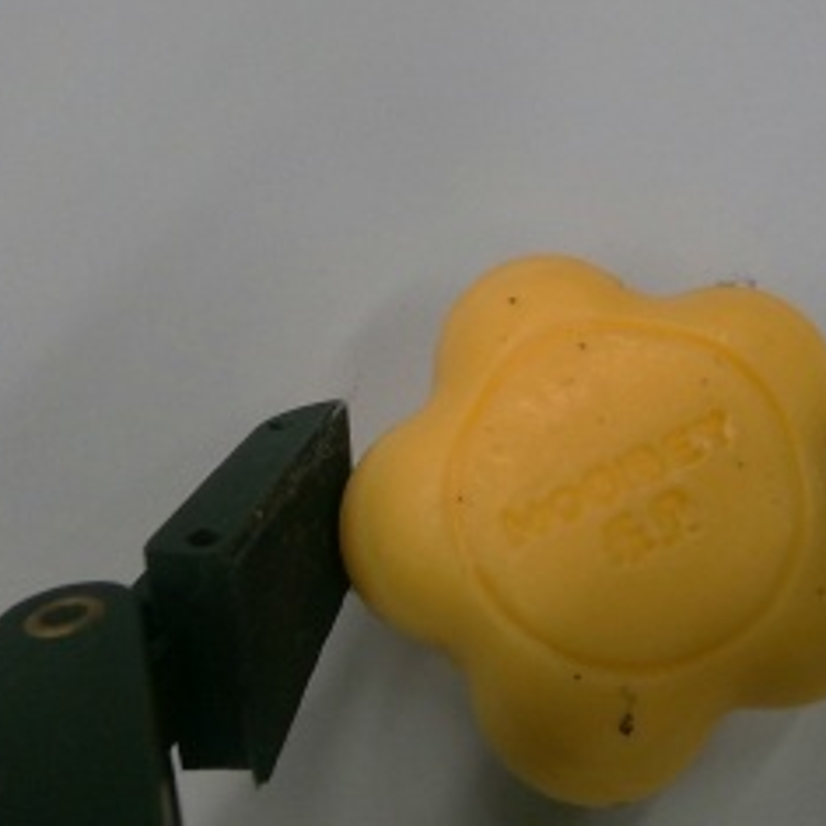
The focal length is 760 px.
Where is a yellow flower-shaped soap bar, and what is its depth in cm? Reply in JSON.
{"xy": [607, 530], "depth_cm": 8.0}
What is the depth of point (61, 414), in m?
0.12
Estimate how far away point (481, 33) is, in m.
0.14
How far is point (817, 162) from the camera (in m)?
0.13
